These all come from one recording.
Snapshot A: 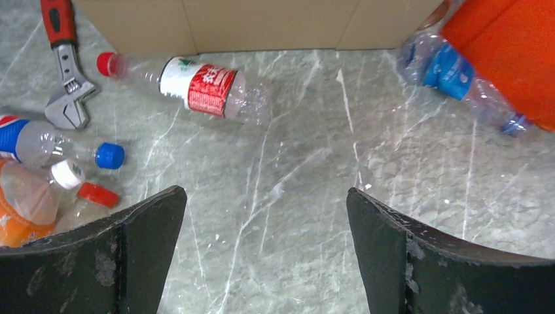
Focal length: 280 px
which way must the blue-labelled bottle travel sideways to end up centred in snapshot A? left
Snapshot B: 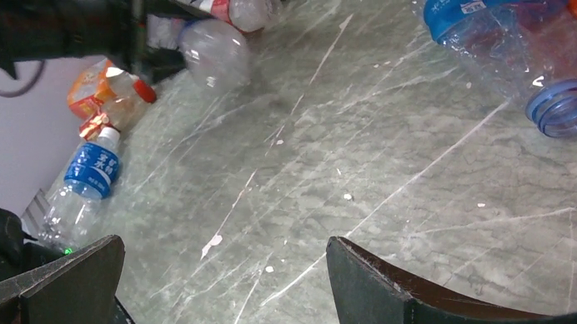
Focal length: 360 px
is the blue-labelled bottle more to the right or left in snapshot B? left
